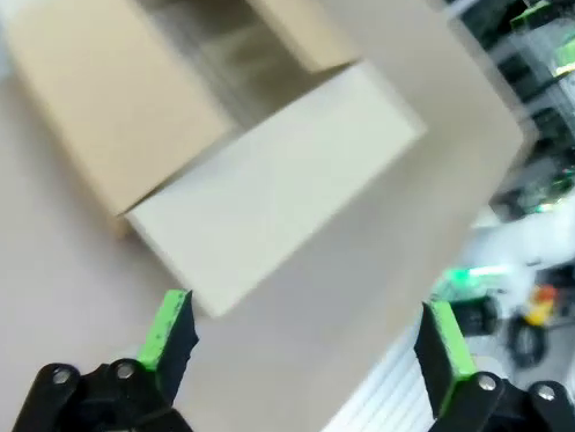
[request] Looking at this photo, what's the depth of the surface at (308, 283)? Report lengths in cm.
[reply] 53.0cm
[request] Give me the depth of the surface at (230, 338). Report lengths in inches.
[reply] 18.5in
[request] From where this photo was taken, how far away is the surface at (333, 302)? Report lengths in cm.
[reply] 53.9cm
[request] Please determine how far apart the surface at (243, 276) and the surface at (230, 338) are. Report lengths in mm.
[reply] 135mm
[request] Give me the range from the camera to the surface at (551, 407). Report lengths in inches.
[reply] 3.4in
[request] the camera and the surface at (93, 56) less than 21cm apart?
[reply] nope
